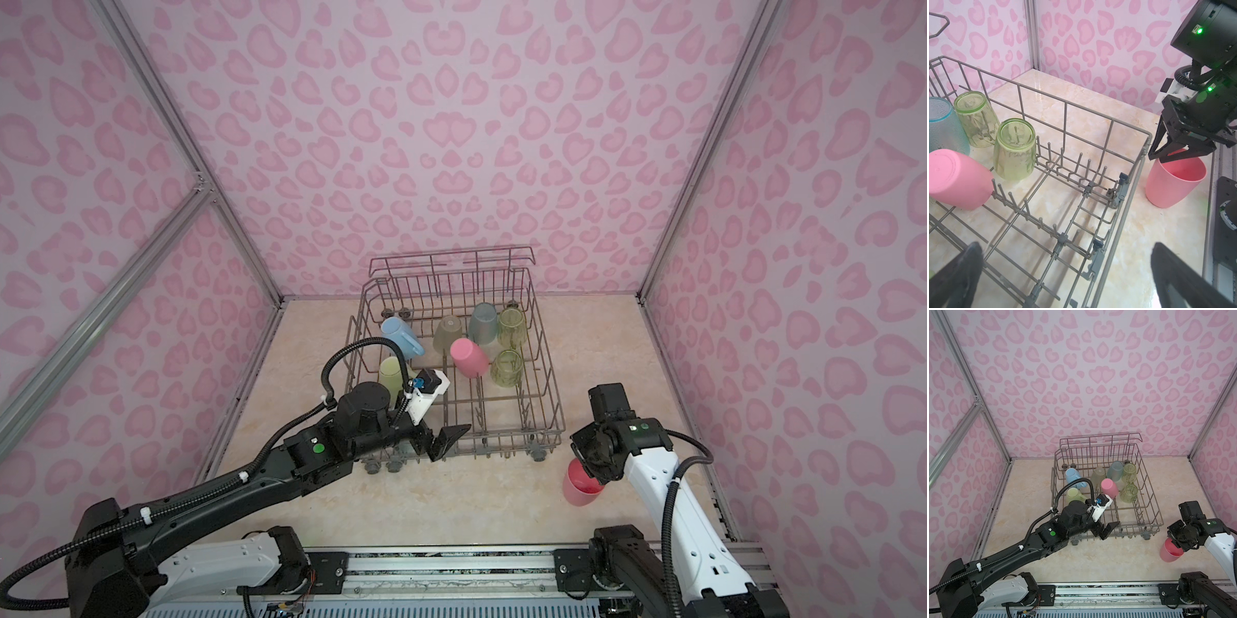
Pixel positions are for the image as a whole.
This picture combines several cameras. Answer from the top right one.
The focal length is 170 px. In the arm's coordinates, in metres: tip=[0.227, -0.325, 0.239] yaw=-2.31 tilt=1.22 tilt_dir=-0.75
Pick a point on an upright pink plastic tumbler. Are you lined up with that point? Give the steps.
Upright pink plastic tumbler: at (1171, 187)
Spot straight below the gripper: (1058, 300)
Error right in the image ≈ 0.192 m
Error up in the image ≈ 0.136 m
Image right, in the arm's axes = (cos(yaw), sin(yaw)) = (cos(-2.31), sin(-2.31)) = (-0.674, -0.739)
Image up, in the arm's axes = (-sin(yaw), cos(yaw)) = (0.739, -0.674)
Move = error right × image right + error up × image up = 0.192 × (-0.674, -0.739) + 0.136 × (0.739, -0.674) = (-0.029, -0.234) m
Target = tip + move = (0.227, -0.325) + (-0.029, -0.234) = (0.198, -0.559) m
Length of the move = √((-0.029)² + (-0.234)²) = 0.236 m
Lined up (within 0.02 m)? 0.236 ≥ 0.02, so no
